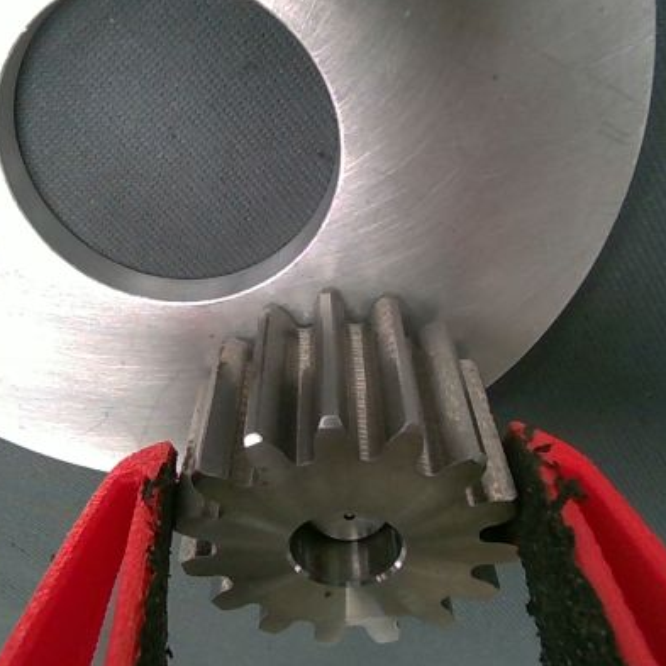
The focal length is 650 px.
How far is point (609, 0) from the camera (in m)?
0.085
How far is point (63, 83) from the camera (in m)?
0.096
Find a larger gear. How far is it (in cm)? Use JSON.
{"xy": [344, 470], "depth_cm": 8.1}
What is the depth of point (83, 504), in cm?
14.3
